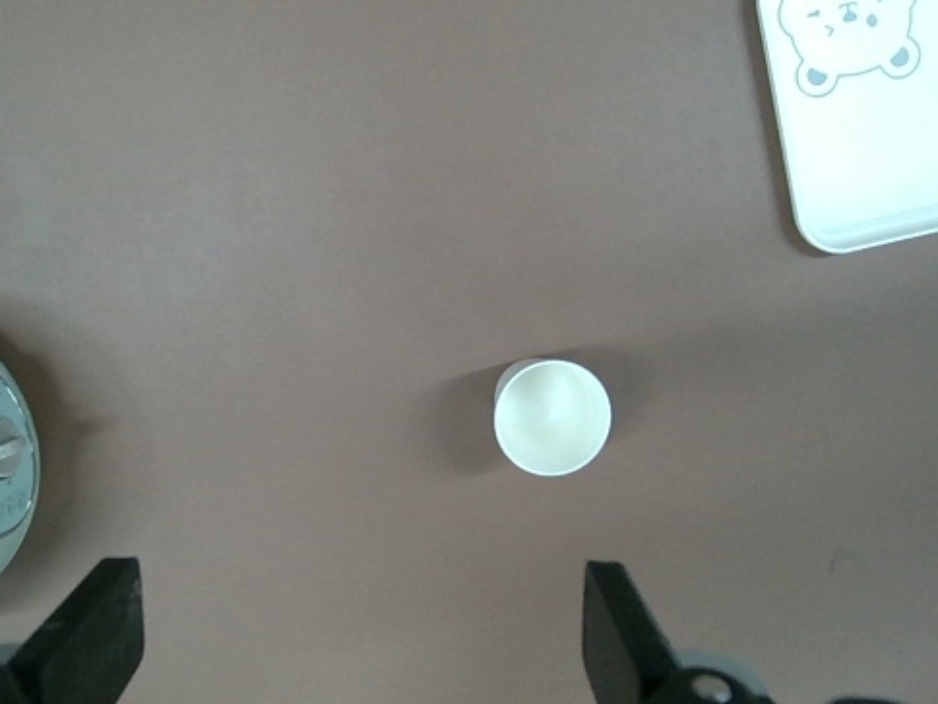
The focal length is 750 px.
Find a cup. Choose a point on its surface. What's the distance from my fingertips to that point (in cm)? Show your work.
Where the fingertips would meet: pixel (362, 601), depth ≈ 16.4 cm
Cup: pixel (551, 406), depth ≈ 51.7 cm
Forward = object depth - fingertip depth = 51.7 - 16.4 = 35.3 cm
Right of the fingertips ≈ 10.8 cm
Down from the fingertips ≈ -0.1 cm
Distance = √(forward² + right² + down²) = √(35.3² + 10.8² + (-0.1)²) = 36.9 cm
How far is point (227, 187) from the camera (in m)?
0.56
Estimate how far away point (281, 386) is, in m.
0.58
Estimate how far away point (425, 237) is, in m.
0.57
